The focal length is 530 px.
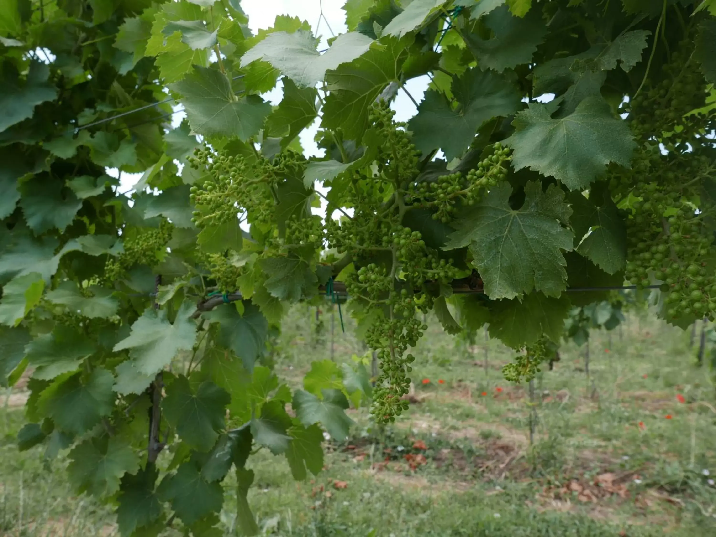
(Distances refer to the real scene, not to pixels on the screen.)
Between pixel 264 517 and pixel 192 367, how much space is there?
1431 millimetres

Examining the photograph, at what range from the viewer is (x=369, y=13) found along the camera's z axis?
98 centimetres

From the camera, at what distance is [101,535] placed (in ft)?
10.1

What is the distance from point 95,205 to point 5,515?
7.46ft

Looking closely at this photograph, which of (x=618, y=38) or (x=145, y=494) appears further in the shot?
(x=145, y=494)

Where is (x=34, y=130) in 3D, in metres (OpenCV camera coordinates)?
(-1.18, -0.50, 1.92)

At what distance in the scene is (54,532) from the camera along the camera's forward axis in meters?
2.99

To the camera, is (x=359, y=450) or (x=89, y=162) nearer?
(x=89, y=162)

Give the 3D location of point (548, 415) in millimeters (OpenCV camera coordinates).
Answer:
(1933, 1492, 5371)

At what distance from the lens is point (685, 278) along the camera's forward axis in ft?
2.30

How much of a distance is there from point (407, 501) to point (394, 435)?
1286mm

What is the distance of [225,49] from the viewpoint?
3.70 ft

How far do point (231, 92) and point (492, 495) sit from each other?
3715mm

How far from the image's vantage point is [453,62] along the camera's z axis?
104cm

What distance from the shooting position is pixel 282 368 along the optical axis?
700 centimetres

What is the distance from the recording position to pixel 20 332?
1.79 meters

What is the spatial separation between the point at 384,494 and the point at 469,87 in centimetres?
349

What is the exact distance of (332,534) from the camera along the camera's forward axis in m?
3.18

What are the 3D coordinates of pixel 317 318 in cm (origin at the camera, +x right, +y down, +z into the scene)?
(-50, 62, 651)

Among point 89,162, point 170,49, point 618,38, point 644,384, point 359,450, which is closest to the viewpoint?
point 618,38

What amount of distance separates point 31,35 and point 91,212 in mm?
663

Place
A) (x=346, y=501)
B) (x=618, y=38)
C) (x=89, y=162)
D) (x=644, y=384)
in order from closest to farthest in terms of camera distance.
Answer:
1. (x=618, y=38)
2. (x=89, y=162)
3. (x=346, y=501)
4. (x=644, y=384)
